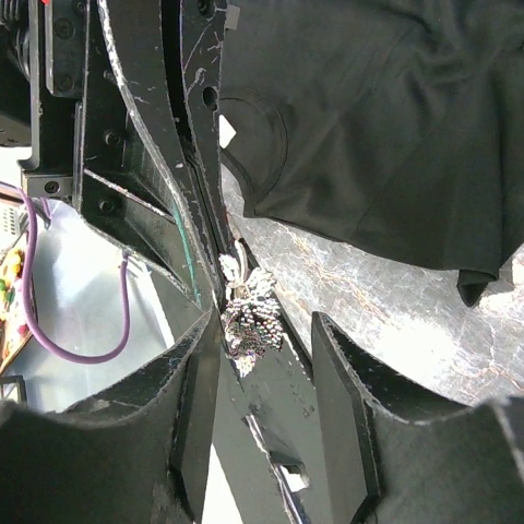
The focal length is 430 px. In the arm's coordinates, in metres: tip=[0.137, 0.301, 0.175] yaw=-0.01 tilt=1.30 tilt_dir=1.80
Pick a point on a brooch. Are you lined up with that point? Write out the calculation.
Brooch: pixel (249, 311)
Where the gripper would land, going straight down: (266, 322)
Gap right in the image ≈ -0.002 m
Gap up in the image ≈ 0.004 m
Image right, in the arm's axes = (cos(yaw), sin(yaw)) = (cos(-0.01), sin(-0.01)) = (1.000, -0.010)
Image up, in the arm's axes = (-sin(yaw), cos(yaw)) = (0.010, 1.000)
Move = gap right × image right + gap up × image up = -0.002 × (1.000, -0.010) + 0.004 × (0.010, 1.000) = (-0.002, 0.004) m
Goal = tip + move = (0.137, 0.301) + (-0.002, 0.004) = (0.135, 0.305) m
Distance to move = √((-0.002)² + 0.004²) = 0.004 m
Lined up (within 0.02 m)? 0.004 < 0.02, so yes
